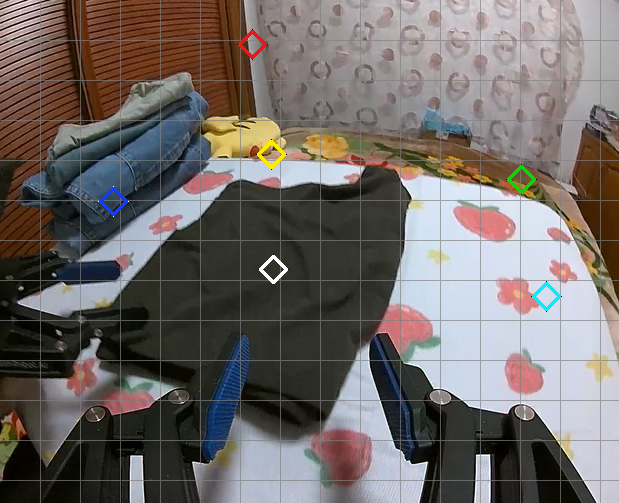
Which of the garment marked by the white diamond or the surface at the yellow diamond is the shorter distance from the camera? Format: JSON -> {"answer": "garment marked by the white diamond"}
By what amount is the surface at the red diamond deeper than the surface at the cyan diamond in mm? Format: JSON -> {"answer_mm": 1663}
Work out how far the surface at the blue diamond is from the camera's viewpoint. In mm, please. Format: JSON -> {"answer_mm": 316}
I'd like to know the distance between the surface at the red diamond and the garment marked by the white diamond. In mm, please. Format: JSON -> {"answer_mm": 2265}
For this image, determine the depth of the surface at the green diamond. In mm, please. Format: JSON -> {"answer_mm": 1083}
